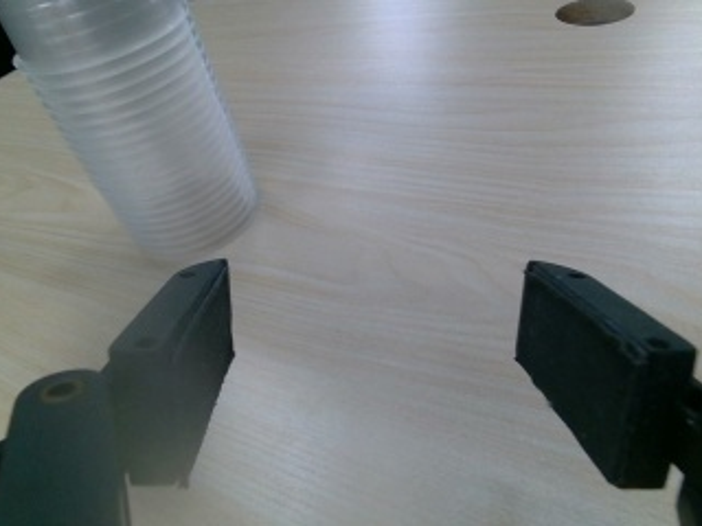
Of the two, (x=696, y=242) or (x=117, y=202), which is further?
(x=117, y=202)

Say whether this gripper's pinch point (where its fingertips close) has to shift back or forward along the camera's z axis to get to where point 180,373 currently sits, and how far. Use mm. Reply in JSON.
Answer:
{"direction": "back", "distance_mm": 42}

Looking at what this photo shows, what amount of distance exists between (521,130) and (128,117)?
0.191m

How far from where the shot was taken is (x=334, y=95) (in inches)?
12.59

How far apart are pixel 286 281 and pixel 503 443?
0.106m

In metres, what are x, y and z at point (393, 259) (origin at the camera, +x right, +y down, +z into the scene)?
(0.018, -0.001, 0.203)

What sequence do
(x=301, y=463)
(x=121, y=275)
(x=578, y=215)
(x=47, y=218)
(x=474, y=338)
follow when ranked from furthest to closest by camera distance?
(x=47, y=218)
(x=121, y=275)
(x=578, y=215)
(x=474, y=338)
(x=301, y=463)

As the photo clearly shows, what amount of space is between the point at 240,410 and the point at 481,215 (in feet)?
0.425

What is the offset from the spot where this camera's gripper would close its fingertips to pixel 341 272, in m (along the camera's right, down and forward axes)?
(-0.009, -0.002, 0.090)

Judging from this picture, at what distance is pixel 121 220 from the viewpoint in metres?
0.221

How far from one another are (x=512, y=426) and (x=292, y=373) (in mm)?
75

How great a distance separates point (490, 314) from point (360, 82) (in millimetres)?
213

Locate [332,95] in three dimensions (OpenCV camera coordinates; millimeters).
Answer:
(-13, -113, 321)

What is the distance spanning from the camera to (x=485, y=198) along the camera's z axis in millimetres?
221

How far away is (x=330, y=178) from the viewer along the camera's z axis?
25.3 cm

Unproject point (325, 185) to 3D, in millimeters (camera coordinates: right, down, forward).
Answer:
(-13, -41, 250)

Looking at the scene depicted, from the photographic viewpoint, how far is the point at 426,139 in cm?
26.3

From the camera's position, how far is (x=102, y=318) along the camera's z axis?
208mm

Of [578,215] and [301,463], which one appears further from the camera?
[578,215]

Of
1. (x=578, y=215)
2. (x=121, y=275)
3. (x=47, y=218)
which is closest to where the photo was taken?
(x=578, y=215)

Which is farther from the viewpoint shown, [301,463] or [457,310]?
[457,310]

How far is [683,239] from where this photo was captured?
18.5cm

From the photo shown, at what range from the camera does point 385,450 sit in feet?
0.482

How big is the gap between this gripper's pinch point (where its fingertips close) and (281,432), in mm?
72

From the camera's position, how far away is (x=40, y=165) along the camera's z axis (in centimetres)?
32.6

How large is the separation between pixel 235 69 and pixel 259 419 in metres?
0.314

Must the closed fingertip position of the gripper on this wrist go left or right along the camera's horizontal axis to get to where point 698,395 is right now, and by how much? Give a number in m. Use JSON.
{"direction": "right", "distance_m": 0.045}
